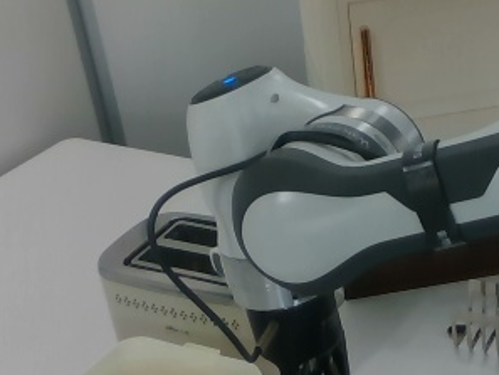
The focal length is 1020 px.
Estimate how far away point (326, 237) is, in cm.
65.0
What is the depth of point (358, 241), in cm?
65.0
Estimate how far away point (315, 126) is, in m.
0.714
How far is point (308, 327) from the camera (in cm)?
82.2
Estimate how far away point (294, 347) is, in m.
0.826
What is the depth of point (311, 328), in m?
0.824
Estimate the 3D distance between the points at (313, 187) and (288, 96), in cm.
12.3
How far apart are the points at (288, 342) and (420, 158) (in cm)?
25.5
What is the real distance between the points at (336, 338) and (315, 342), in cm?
2.4
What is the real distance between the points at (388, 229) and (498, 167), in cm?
8.1
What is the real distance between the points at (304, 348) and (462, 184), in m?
0.263
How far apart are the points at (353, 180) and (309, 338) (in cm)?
21.9
